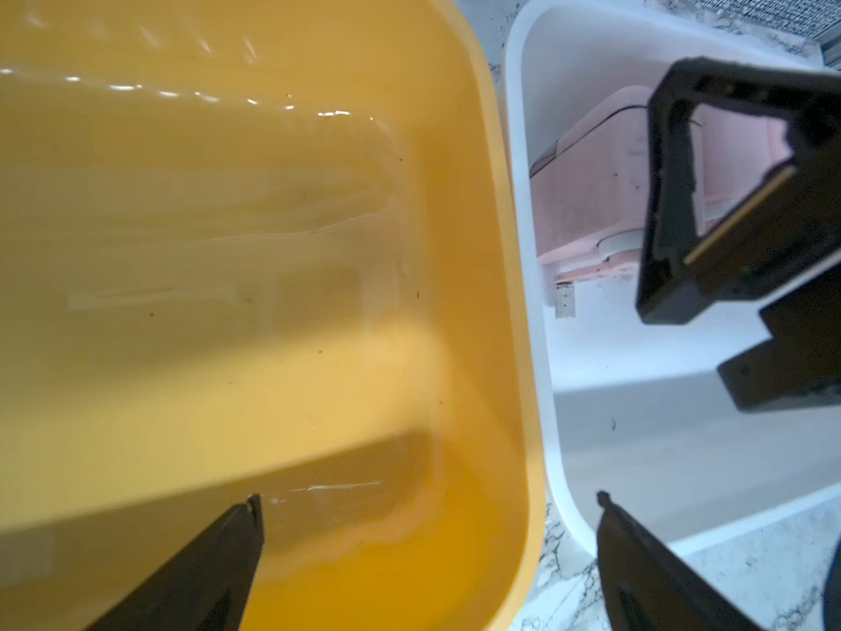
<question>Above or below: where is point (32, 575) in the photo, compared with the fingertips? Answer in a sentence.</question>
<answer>Point (32, 575) appears below the fingertips in the photo.</answer>
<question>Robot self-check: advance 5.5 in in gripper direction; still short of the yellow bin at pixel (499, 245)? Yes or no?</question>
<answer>No</answer>
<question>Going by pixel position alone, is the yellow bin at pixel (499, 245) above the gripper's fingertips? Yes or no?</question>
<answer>Yes.</answer>
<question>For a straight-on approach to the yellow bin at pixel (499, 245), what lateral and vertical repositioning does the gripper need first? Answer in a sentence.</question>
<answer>Move 1.2 in to the right and 2.0 in up.</answer>
